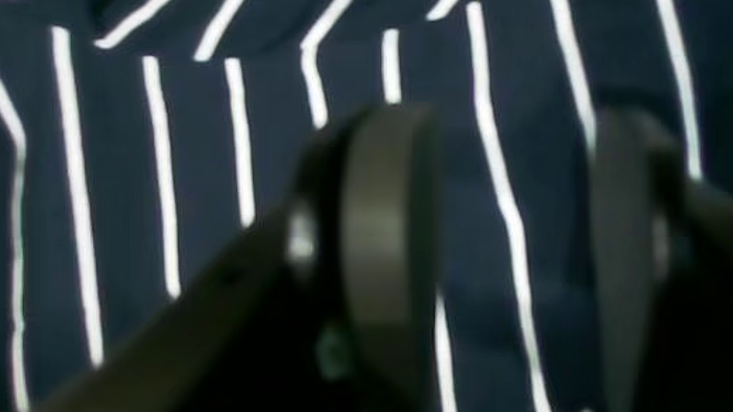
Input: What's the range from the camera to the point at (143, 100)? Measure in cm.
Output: About 26.2 centimeters.
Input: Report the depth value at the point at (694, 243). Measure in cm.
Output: About 8.7 centimeters.
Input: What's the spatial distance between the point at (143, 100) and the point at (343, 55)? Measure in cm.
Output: About 6.8 centimeters.
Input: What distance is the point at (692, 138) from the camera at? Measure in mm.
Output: About 198 millimeters.
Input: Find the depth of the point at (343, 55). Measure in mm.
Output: About 241 millimeters.
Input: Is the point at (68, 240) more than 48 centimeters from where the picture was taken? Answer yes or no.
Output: No.
